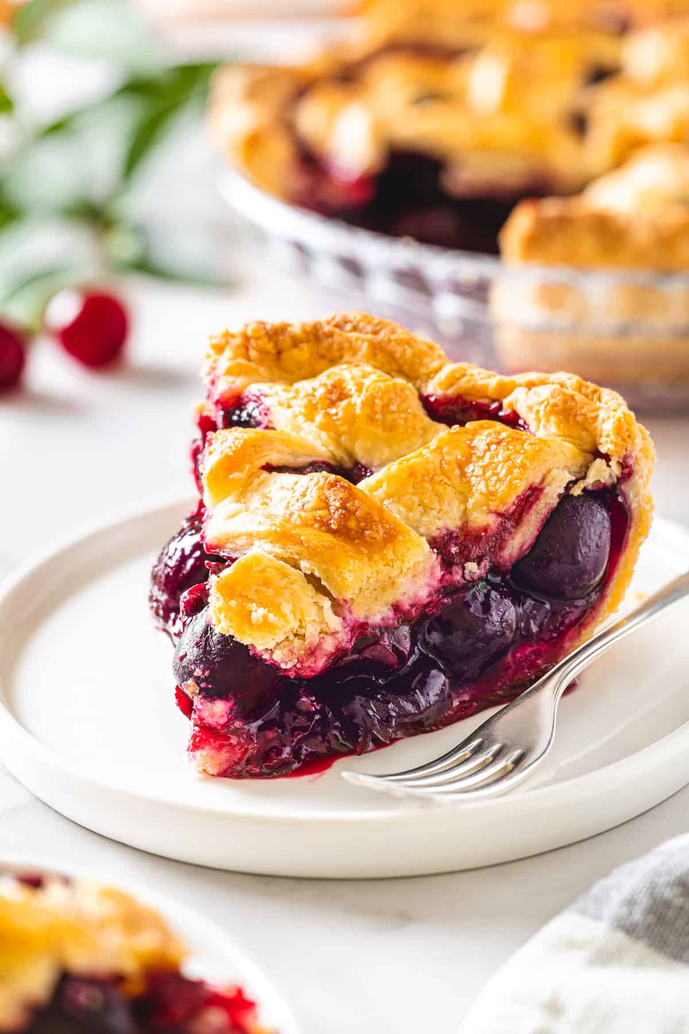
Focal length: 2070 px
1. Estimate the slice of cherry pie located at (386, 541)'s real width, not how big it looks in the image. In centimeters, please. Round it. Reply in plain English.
The breadth of the slice of cherry pie located at (386, 541) is about 10 cm.
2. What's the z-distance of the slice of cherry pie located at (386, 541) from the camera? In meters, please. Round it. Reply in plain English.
The range from the camera to the slice of cherry pie located at (386, 541) is 0.45 m.
